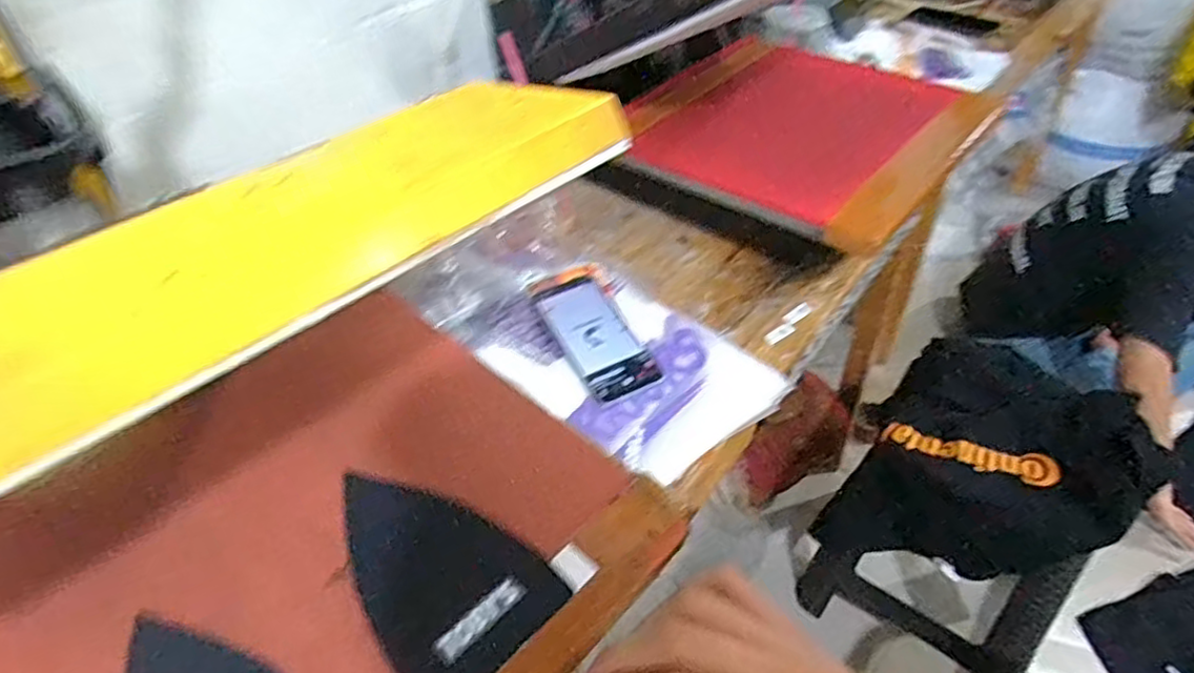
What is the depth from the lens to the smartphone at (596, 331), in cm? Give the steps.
Edges: (556, 283), (632, 393)
Physical size across the line of sight ≈ 13.9 cm
Size in pixels = √((632 − 556)² + (393 − 283)²) = 134 px
Focal length ≈ 690 px
Depth = focal length × physical size / size in pixels = 690 × 13.9 / 134 = 71.6 cm
